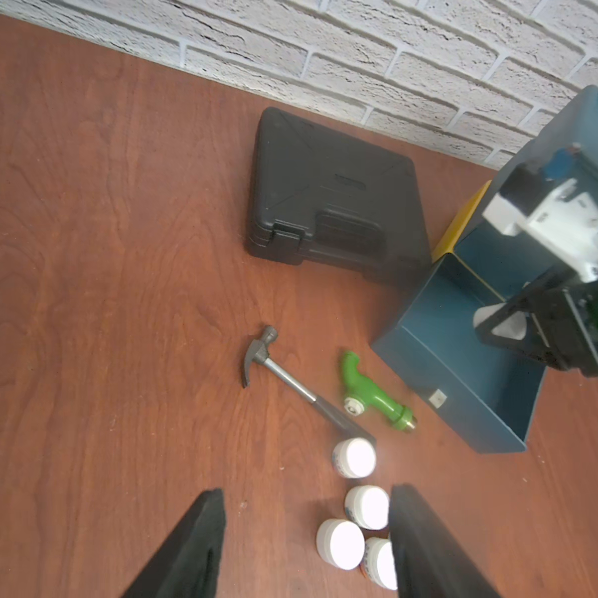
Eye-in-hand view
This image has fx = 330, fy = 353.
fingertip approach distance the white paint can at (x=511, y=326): 21cm
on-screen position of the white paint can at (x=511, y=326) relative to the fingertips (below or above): above
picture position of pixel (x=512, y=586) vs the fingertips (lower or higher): lower
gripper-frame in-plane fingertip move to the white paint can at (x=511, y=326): 19cm right, then 7cm down
